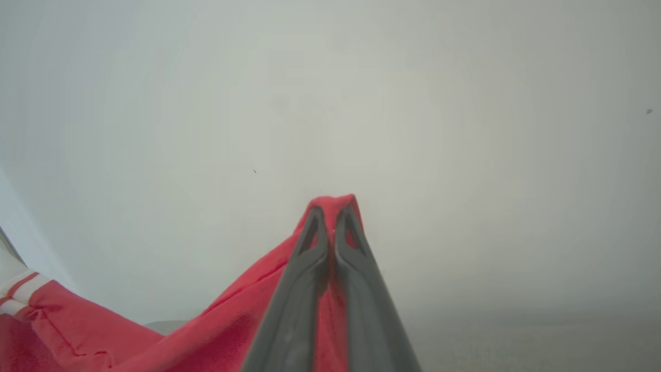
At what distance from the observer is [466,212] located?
0.43 m

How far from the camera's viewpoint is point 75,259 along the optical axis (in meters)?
0.86

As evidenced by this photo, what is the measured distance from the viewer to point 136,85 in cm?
58.5

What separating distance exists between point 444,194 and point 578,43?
0.25m

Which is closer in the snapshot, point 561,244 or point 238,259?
point 561,244

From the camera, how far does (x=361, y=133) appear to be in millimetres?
459

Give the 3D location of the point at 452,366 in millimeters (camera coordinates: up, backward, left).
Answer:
(-208, -305, -140)

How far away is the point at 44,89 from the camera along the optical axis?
688 millimetres

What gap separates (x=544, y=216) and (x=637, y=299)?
0.614 feet

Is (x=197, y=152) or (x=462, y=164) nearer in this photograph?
(x=462, y=164)

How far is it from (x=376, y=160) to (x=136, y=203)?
0.59m

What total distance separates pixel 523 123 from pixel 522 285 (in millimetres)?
252

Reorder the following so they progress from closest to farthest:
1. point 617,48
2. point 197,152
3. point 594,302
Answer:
1. point 617,48
2. point 594,302
3. point 197,152

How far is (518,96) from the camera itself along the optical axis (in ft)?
1.22

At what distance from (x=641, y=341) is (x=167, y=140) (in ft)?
2.60

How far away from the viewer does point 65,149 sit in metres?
0.72

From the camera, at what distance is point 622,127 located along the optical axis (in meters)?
0.34

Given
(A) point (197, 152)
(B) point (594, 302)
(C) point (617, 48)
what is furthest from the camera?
(A) point (197, 152)

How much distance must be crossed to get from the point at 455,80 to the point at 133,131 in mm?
639

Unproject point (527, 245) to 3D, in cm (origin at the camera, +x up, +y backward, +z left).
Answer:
(-9.0, -41.2, -30.0)

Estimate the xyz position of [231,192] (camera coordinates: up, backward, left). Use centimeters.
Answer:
(-1.2, -58.2, 19.9)

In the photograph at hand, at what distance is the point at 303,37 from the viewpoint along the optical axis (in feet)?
1.46

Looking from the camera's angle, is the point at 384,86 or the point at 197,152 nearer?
the point at 384,86
